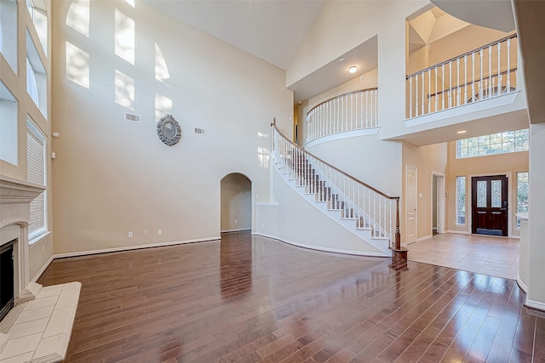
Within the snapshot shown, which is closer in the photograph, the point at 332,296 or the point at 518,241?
the point at 332,296

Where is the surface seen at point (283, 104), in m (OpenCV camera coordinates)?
(0.38, -2.71, 8.57)

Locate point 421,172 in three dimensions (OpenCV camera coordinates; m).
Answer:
(4.06, -0.26, 6.63)

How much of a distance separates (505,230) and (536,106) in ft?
23.3

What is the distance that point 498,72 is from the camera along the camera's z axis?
4004 millimetres

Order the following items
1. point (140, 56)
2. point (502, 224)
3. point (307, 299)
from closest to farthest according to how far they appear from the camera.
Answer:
point (307, 299)
point (140, 56)
point (502, 224)

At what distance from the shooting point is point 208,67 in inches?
270

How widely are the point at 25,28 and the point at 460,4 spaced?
5.39 meters

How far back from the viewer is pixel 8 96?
2604mm

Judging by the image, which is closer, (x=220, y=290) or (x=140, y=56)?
(x=220, y=290)

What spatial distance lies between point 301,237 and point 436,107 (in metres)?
3.96

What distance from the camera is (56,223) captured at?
15.5 ft

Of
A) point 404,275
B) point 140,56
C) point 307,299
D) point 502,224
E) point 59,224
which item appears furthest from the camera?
point 502,224

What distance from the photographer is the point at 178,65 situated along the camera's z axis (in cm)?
633

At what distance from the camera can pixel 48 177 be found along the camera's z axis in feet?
14.5

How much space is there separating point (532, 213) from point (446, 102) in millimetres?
4903

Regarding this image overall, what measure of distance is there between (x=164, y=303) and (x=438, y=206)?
29.3ft

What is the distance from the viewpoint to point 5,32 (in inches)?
105

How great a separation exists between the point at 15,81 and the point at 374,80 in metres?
8.00

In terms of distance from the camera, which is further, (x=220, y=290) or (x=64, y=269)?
(x=64, y=269)

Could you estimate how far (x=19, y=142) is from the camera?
278cm

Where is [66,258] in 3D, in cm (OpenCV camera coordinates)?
(-404, 151, 476)

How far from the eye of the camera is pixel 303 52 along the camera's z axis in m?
8.00
